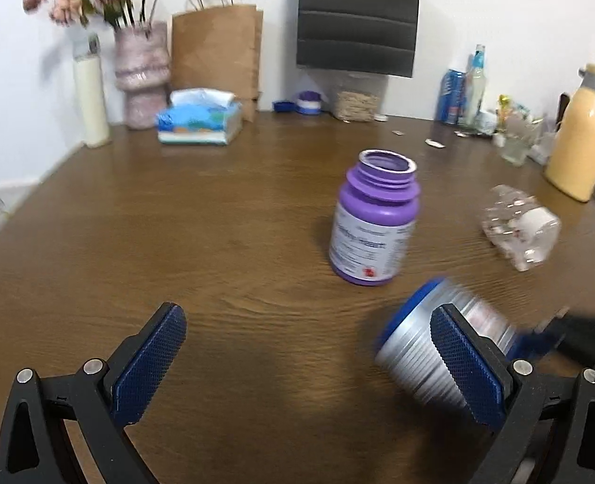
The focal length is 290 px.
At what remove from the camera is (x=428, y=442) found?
0.447ft

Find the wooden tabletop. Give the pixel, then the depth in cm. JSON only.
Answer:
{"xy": [167, 227], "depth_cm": 28.9}

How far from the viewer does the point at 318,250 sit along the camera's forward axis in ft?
0.902

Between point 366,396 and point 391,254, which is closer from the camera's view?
point 366,396

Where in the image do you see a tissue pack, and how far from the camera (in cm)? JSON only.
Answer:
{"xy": [198, 116], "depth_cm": 44.0}

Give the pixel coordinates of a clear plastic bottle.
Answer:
[520,227]

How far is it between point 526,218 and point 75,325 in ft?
1.429

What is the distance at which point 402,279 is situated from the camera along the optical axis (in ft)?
0.815

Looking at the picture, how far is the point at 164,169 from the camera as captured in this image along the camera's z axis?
0.394 m

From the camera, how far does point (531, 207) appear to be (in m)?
0.238

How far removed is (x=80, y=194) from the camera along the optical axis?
33.3cm

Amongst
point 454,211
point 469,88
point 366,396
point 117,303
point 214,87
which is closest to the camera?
point 366,396

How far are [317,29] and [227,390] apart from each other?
23.85 inches

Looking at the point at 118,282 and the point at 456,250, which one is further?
the point at 456,250

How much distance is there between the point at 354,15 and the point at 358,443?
65.2 cm

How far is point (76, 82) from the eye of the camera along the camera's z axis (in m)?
0.388

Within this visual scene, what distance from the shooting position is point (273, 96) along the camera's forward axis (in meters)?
0.660

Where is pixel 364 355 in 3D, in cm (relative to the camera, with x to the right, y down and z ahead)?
(4.7, 8.1, 19.1)

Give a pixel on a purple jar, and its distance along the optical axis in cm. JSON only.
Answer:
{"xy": [375, 217], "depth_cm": 20.0}

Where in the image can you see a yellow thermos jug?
(584, 133)

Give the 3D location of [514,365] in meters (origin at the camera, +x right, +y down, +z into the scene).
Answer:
(0.063, 0.038, 0.062)

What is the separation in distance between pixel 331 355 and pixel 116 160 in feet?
1.529
